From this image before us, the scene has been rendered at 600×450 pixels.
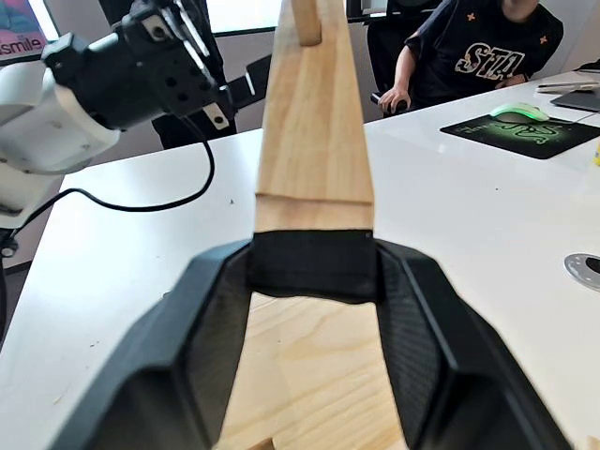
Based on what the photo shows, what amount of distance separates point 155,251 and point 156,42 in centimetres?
28.3

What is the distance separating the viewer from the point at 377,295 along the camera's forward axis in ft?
0.27

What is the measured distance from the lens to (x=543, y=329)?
248 millimetres

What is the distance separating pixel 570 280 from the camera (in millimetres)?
288

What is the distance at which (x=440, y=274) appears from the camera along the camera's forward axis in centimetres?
6.9

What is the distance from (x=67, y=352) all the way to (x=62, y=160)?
0.616 feet

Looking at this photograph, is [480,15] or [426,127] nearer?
[426,127]

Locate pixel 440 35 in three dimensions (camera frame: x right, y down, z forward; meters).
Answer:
(0.532, -0.803, 1.126)

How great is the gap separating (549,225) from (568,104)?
67.4 centimetres

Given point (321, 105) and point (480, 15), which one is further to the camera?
point (480, 15)

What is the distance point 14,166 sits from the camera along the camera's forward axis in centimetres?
18.5

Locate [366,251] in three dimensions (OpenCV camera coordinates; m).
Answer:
(0.018, 0.004, 0.085)

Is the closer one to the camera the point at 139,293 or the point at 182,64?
the point at 182,64

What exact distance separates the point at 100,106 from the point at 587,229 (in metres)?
0.51

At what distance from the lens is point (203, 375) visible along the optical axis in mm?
62

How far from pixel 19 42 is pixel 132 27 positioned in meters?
1.66

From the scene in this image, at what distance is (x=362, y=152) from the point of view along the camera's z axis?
99 millimetres

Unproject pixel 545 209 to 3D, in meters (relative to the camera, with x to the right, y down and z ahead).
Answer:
(0.329, -0.039, 0.391)

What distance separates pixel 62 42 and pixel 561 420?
1.302 ft

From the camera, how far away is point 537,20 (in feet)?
3.33

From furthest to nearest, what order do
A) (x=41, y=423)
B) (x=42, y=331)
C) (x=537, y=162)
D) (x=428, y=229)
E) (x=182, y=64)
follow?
(x=537, y=162) > (x=428, y=229) > (x=42, y=331) > (x=41, y=423) > (x=182, y=64)

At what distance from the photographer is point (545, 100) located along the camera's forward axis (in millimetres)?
818

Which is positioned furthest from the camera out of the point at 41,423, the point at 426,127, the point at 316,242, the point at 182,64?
the point at 426,127
